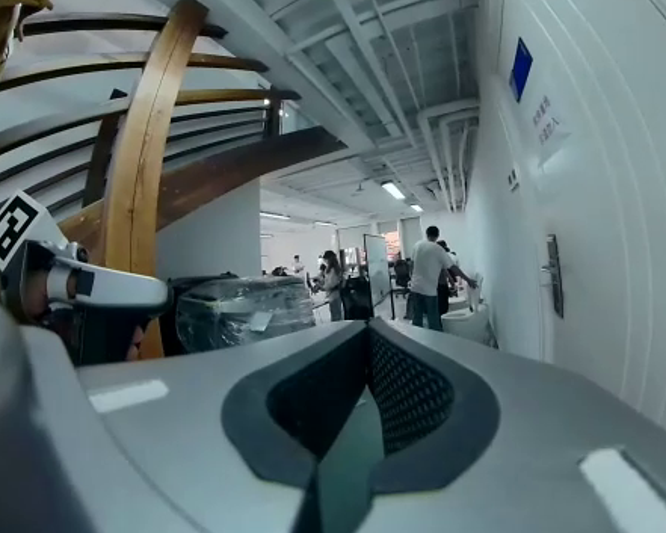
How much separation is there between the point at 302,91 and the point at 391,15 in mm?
811

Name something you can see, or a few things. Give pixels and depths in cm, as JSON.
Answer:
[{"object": "lock plate", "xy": [555, 272], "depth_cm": 66.3}]

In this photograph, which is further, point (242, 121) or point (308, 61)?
point (242, 121)

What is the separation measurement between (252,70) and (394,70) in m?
1.063

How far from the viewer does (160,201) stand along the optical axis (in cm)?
78.4

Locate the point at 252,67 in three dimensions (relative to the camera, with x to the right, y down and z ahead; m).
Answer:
(-0.514, -1.099, 0.986)

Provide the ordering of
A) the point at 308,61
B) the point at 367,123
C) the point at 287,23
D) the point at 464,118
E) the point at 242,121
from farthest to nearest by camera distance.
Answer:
the point at 242,121 → the point at 367,123 → the point at 464,118 → the point at 308,61 → the point at 287,23

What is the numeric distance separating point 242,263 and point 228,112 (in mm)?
1826

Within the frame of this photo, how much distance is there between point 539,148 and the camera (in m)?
0.567

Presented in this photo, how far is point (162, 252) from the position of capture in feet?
6.302

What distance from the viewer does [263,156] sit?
3.890 ft

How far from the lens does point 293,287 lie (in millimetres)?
1385

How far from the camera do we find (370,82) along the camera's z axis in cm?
120.1

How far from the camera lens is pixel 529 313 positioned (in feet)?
3.564

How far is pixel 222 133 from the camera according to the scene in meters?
2.330

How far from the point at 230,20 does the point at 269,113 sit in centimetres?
248.3

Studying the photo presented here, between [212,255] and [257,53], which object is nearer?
[257,53]

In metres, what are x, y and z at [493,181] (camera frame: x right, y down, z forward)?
(1.317, -0.653, 1.502)
